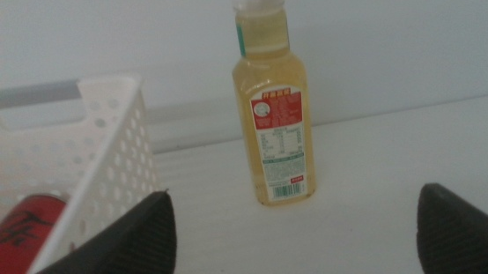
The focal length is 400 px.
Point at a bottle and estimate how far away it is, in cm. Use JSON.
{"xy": [269, 70], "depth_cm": 31.0}
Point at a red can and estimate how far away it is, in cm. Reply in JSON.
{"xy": [26, 225], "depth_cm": 31.5}
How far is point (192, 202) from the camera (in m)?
0.423
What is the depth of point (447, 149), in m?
0.466
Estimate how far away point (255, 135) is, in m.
0.333
